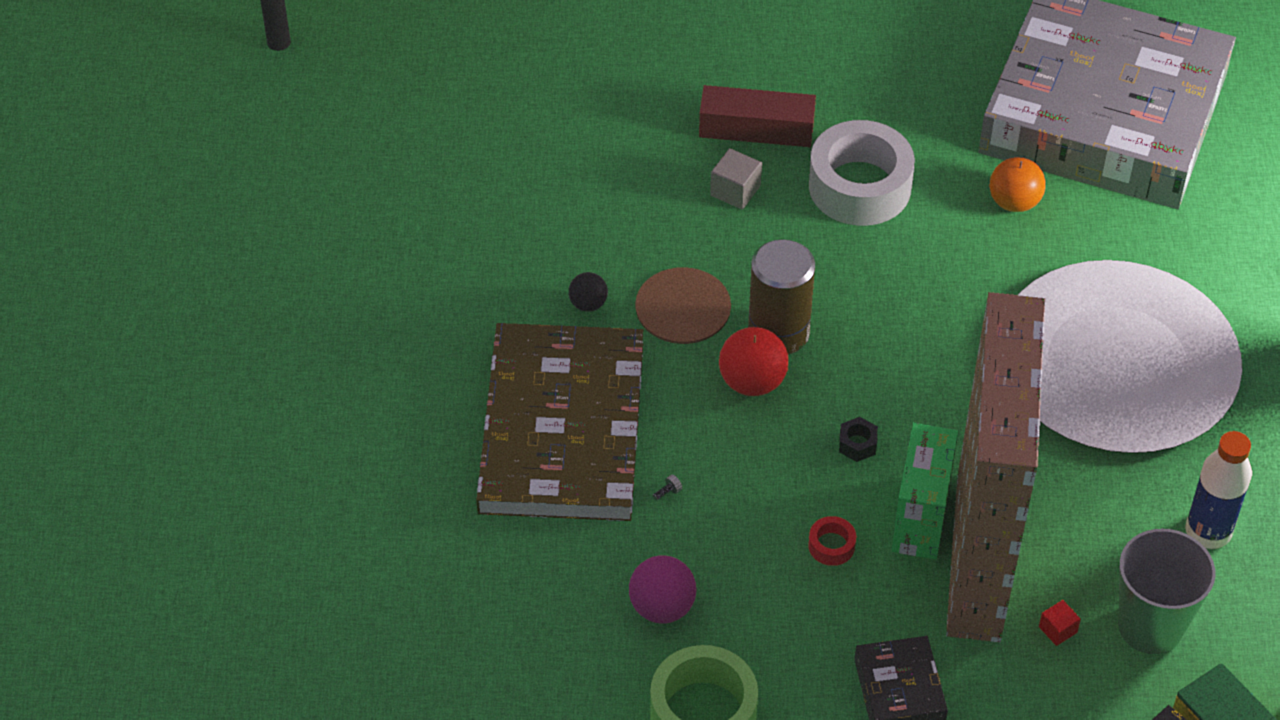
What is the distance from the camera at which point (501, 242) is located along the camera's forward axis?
2880mm

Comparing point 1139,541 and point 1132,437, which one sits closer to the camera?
point 1139,541

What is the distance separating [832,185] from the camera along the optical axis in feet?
9.408

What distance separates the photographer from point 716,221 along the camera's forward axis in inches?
114.13

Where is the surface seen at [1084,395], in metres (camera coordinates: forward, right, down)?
(2.746, 0.469, 0.037)

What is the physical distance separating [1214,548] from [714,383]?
1.785ft

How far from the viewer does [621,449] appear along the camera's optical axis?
8.782ft

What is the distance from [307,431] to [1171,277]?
946 millimetres

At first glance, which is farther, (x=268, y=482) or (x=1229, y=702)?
(x=268, y=482)

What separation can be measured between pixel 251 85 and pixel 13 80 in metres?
0.278

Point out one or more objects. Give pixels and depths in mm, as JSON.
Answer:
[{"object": "nut", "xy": [858, 430], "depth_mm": 2712}, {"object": "box", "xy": [996, 466], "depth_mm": 2335}]

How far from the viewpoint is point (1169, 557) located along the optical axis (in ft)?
8.344

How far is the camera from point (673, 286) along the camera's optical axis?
283.7 centimetres

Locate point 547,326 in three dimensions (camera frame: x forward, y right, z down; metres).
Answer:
(2.775, -0.099, -0.036)

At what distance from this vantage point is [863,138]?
115.05 inches

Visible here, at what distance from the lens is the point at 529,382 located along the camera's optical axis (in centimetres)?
273.0

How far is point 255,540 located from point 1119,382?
91.9cm

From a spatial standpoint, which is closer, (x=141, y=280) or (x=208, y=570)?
(x=208, y=570)
